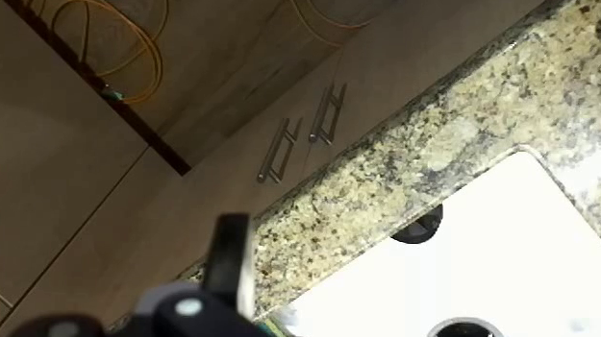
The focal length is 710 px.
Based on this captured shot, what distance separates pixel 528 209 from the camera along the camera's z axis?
84.8 centimetres

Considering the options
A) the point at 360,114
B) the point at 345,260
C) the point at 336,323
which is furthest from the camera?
the point at 336,323

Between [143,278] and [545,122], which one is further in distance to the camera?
[143,278]

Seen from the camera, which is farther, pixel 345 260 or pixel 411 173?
pixel 345 260

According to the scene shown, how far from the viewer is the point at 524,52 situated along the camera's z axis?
1.993ft

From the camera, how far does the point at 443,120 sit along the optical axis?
64.5 cm

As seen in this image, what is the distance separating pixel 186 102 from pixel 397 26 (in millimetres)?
673

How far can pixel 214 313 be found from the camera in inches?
4.65

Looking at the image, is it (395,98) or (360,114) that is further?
(360,114)

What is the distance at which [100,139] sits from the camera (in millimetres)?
1473

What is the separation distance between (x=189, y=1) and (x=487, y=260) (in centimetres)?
91.4

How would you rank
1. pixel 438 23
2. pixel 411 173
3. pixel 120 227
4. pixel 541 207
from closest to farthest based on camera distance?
pixel 411 173, pixel 541 207, pixel 438 23, pixel 120 227

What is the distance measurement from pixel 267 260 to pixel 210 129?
950 millimetres

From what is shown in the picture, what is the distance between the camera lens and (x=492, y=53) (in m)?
0.616

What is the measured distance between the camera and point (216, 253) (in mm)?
143

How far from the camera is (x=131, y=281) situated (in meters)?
1.016

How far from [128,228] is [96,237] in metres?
0.094

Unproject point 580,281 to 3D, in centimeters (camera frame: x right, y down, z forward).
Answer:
(35.2, 14.3, 87.8)

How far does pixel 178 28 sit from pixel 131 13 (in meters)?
0.104

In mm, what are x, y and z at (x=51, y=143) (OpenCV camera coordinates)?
(-468, -47, 1339)

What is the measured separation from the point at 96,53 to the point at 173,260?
81.2 centimetres

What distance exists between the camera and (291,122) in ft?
3.592

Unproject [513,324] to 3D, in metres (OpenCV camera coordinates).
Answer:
(0.281, 0.205, 0.921)
